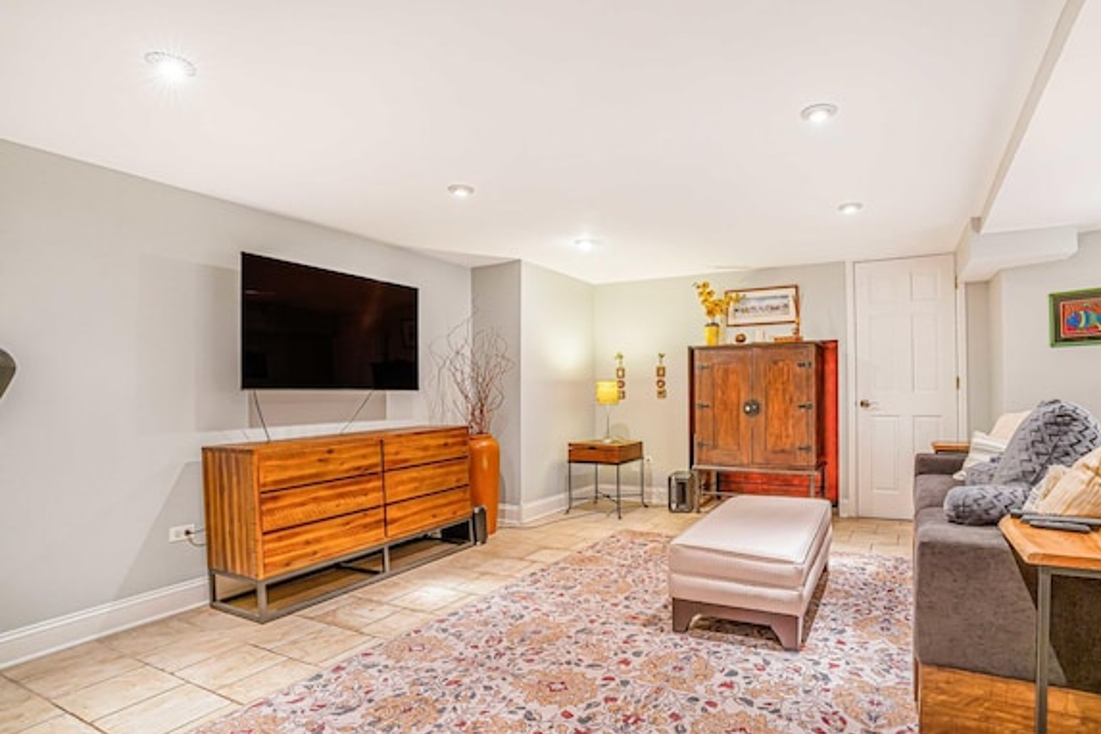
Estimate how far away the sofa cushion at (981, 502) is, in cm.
194.8
